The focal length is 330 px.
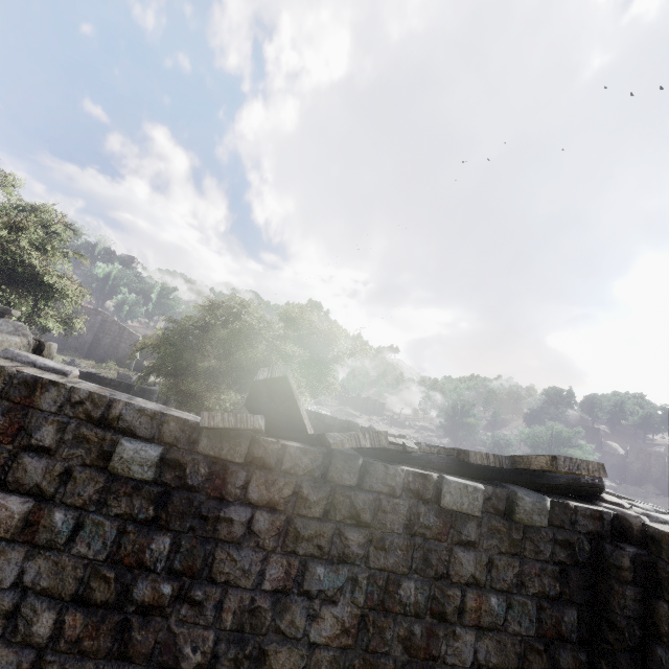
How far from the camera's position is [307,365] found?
32.6 m

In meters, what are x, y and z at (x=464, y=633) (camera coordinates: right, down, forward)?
(1.53, 3.52, 3.93)

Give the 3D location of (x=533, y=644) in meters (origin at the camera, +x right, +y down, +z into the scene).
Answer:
(2.40, 3.73, 4.03)

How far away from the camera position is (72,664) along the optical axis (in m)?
3.30

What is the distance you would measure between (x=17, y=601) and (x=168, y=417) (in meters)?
2.15

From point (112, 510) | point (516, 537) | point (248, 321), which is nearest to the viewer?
point (112, 510)

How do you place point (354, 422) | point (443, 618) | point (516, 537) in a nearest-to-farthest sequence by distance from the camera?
point (443, 618) → point (516, 537) → point (354, 422)

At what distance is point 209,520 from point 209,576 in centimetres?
57

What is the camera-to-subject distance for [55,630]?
331 centimetres

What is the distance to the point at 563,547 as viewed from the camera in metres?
4.34

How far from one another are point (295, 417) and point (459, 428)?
244 feet

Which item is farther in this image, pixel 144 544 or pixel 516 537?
pixel 516 537

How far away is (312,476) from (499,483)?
8.85 ft

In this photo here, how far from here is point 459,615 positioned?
13.0 feet

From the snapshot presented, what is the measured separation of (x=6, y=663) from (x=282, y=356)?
15109 mm

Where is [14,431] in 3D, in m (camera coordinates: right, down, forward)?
(-3.37, 1.02, 3.52)

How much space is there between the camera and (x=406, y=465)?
462 cm

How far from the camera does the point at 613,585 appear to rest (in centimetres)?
411

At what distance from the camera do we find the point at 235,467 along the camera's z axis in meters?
3.87

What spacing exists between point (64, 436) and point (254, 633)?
2961mm

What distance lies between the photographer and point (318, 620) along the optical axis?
3730mm

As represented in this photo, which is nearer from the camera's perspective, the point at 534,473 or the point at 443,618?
the point at 443,618

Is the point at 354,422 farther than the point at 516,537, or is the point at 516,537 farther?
the point at 354,422
